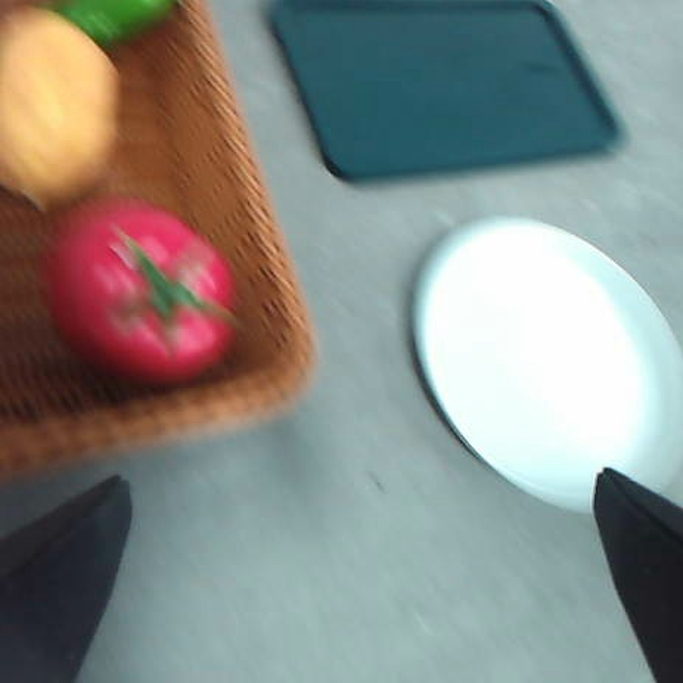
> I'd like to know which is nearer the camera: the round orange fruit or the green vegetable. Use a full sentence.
Of the two, the round orange fruit and the green vegetable, the one nearest the camera is the round orange fruit.
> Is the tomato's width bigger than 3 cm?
yes
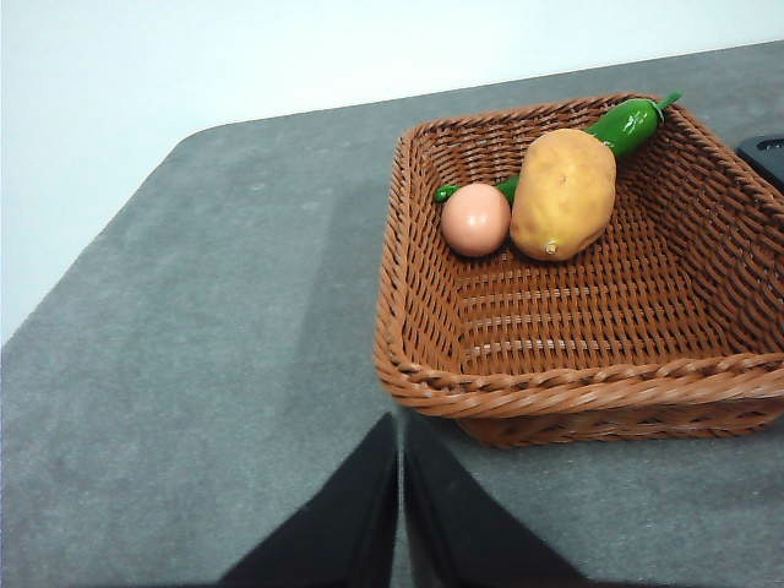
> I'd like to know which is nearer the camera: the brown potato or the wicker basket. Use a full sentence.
Of the two, the brown potato and the wicker basket, the one nearest the camera is the wicker basket.
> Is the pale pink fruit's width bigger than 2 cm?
yes
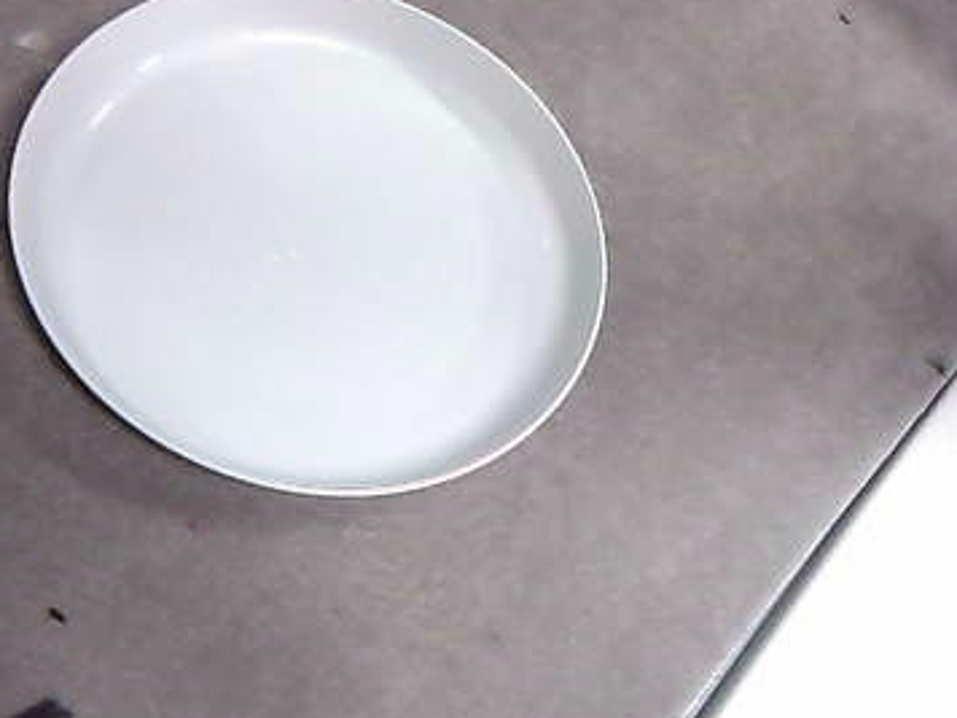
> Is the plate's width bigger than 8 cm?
yes
